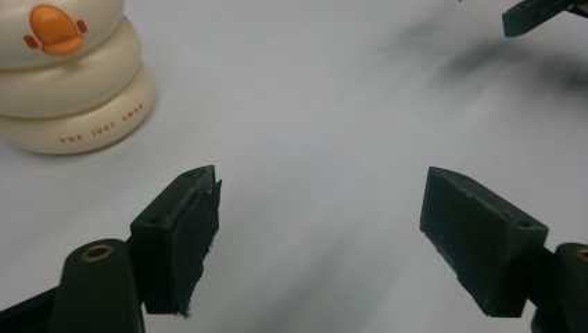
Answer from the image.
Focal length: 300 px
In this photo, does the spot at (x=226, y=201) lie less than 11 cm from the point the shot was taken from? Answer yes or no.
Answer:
No
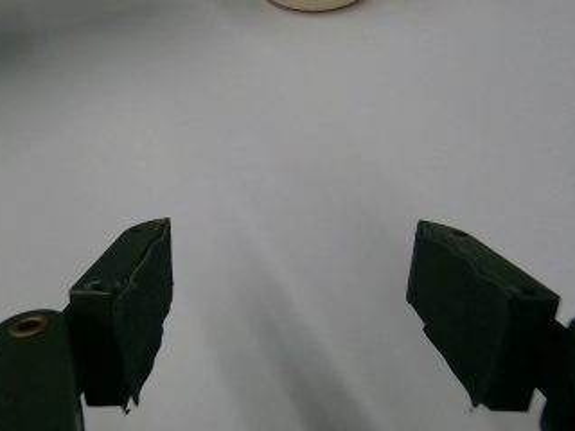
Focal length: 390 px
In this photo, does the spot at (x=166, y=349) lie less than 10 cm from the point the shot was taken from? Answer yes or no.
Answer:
No
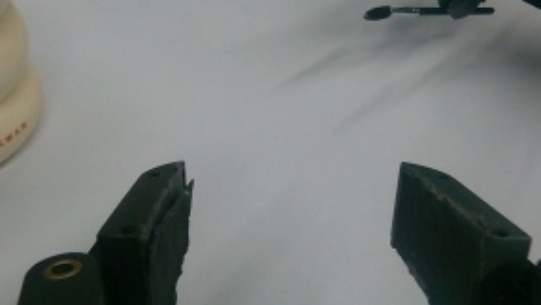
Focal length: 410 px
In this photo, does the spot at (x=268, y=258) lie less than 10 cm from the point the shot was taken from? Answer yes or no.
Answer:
No
